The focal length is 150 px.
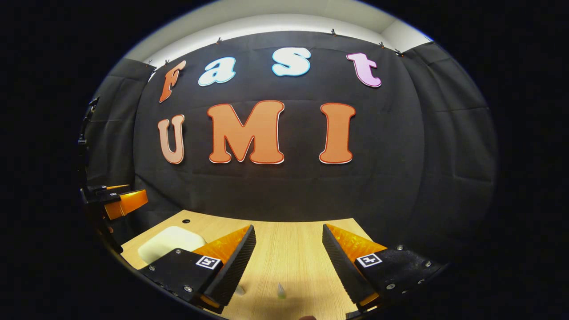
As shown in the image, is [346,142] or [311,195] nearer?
[346,142]

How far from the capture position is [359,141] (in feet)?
1.96

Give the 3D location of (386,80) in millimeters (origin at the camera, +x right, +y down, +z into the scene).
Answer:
(567, -532, 497)

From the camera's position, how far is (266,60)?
0.50 m

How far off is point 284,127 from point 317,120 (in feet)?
0.48

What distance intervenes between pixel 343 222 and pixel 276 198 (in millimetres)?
403

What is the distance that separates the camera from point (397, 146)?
0.58 m

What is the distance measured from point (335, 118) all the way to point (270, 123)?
284mm

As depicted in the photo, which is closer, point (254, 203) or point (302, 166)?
point (302, 166)

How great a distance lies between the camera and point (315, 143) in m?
0.60

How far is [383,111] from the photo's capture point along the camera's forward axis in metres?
0.55

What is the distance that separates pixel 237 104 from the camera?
0.56 metres

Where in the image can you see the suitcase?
(170, 238)

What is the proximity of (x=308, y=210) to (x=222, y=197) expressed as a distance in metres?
0.46

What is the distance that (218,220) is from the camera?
71.4cm

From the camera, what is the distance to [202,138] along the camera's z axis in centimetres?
60.0

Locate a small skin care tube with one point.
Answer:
(281,291)

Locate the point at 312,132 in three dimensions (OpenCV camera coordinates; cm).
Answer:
(11.6, -15.4, 58.6)
